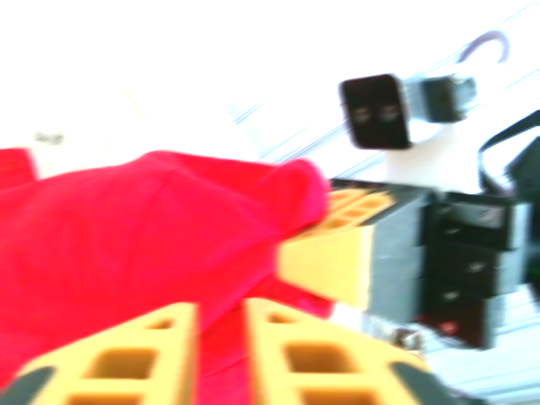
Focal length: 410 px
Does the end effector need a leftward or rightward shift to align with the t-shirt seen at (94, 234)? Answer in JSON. {"value": "left"}
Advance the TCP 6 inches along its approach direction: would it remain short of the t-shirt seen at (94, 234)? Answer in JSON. {"value": false}
